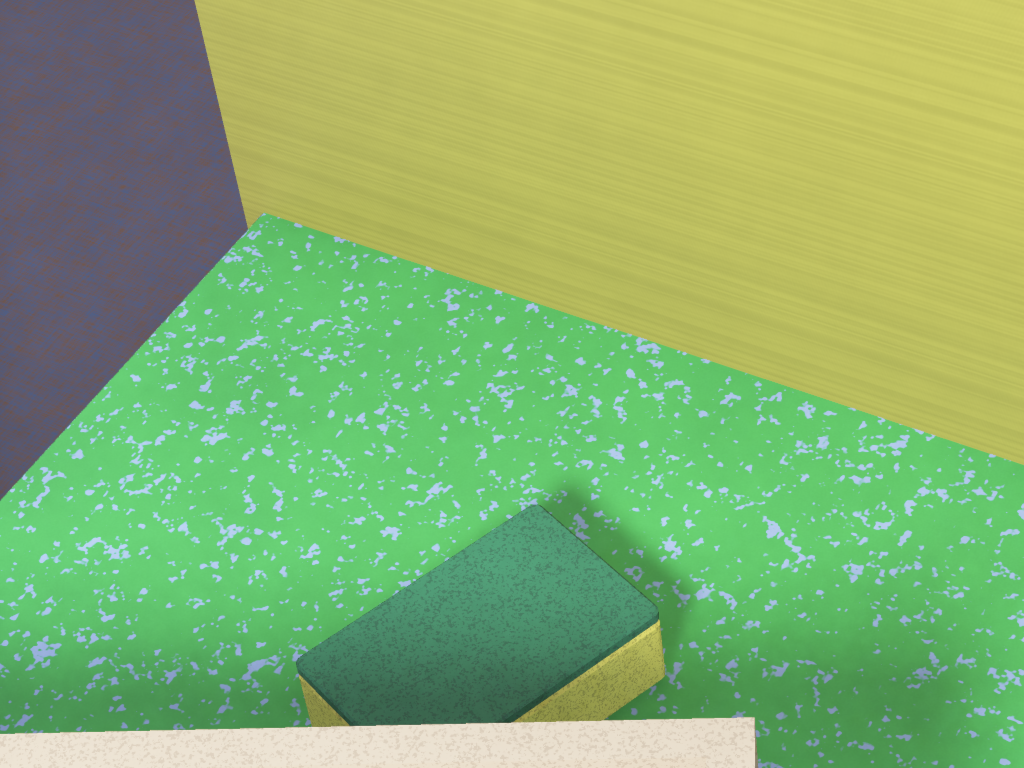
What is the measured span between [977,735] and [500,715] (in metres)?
0.174

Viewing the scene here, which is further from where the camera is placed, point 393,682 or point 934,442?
point 934,442

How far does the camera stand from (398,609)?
1.023 meters

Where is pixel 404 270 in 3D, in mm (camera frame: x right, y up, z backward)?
(-47, 49, -1212)

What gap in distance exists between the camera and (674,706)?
3.370 feet

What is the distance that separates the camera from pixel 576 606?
39.95 inches

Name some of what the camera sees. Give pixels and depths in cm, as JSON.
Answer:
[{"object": "sponge", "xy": [493, 639], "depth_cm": 100.8}]

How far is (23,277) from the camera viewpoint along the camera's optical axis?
2.283m

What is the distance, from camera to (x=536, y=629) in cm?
100.9

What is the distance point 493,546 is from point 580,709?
0.236 ft

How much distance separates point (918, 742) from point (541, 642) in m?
0.141

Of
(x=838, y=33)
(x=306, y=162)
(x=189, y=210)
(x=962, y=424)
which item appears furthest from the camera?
(x=189, y=210)

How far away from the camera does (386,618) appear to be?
102.0cm

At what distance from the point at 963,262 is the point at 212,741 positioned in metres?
0.368

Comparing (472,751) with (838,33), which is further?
(838,33)

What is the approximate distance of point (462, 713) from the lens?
0.985 m

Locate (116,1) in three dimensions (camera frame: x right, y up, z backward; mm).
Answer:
(-361, 349, -2538)

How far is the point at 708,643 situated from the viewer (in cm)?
104.7
